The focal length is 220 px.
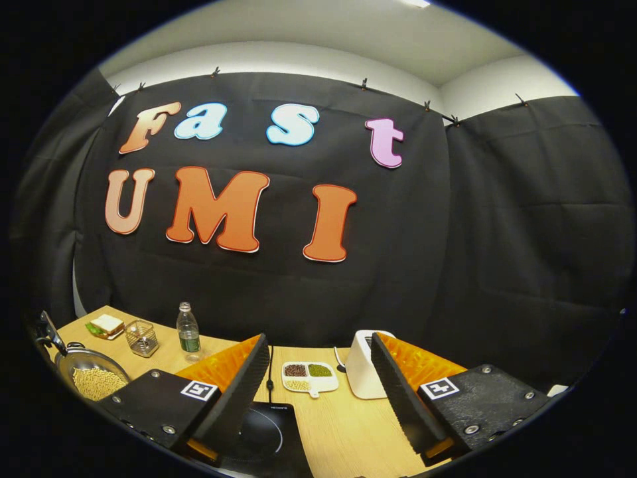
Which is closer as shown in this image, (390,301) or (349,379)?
(349,379)

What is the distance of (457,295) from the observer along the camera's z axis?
749mm

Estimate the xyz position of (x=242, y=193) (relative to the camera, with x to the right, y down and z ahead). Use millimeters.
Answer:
(-256, -175, 671)

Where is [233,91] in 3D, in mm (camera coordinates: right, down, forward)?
(-359, -710, 637)

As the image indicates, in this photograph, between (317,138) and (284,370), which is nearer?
(284,370)

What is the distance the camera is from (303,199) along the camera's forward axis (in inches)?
28.27

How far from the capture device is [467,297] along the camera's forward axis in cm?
70.2

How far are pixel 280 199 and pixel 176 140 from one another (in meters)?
0.504

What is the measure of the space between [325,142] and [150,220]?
735 millimetres

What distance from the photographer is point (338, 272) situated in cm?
75.3

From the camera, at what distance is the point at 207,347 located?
22.35 inches

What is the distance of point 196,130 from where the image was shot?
24.15 inches

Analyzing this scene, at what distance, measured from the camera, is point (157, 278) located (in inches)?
24.15

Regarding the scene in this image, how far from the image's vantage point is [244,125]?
0.663 meters

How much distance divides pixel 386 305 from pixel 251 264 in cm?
55.9

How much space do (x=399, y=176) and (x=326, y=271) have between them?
1.725ft

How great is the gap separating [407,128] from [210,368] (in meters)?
1.121

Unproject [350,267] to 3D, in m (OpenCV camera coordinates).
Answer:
(0.115, 0.116, 0.760)

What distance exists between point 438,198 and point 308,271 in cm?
68.6

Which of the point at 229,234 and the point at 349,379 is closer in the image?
the point at 349,379

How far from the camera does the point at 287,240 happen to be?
2.333 ft
